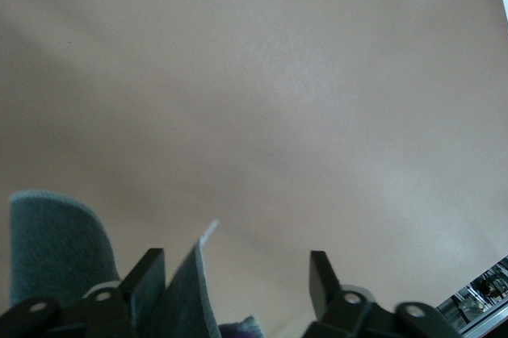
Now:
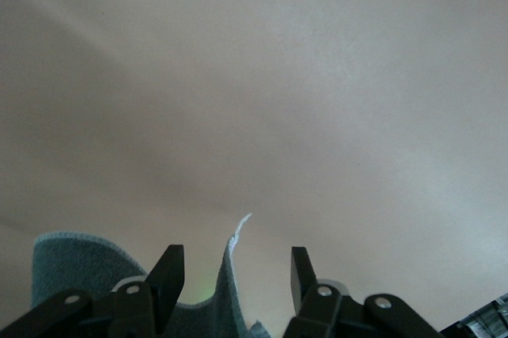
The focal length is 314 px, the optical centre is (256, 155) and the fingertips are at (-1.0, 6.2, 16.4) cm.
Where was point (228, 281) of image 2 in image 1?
[197, 284]
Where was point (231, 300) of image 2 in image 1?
[201, 299]
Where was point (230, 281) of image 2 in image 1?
[201, 284]
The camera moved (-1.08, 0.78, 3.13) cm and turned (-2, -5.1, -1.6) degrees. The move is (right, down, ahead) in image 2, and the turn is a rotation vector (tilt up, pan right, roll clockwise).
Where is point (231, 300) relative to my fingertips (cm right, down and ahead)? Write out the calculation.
Same point in image 1: (201, 299)
Lens distortion: too large to triangulate
Estimated depth ~ 14.2 cm
Right of the camera = (x - centre x) * depth / focal length = (231 - 256) * 14.2 / 314 = -1.1 cm
Down from the camera = (y - centre y) * depth / focal length = (300 - 155) * 14.2 / 314 = 6.6 cm
Offset = (right, down, depth) - fingertips = (-1.1, 6.6, 14.2) - (-1.0, 6.2, 16.4) = (-0.1, 0.4, -2.2) cm
Between the fingers? yes
